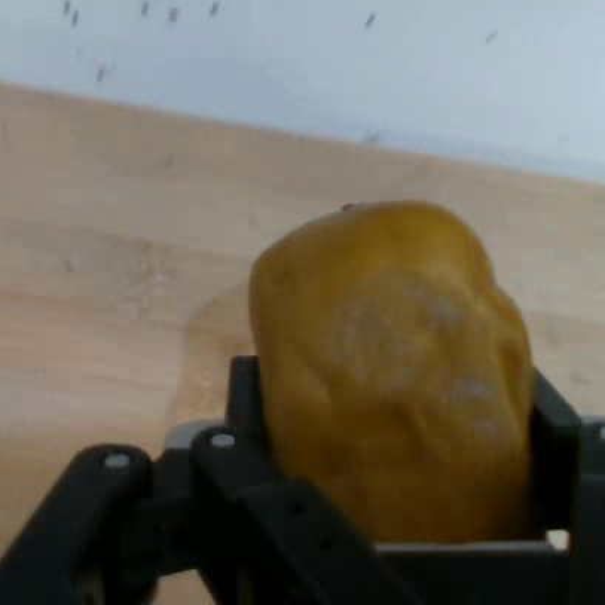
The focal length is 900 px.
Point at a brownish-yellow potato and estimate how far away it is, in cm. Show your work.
Pixel: (393, 344)
Edges: (262, 386), (531, 364)
Size in the image = √((531 - 262)² + (386 - 364)²) = 270 px
True size ≈ 4.4 cm
Distance = focal length · true size / size in the image = 900 · 4.4 / 270 = 14.7 cm
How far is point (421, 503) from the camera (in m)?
0.136
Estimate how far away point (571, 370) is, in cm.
27.0
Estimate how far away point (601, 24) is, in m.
0.320
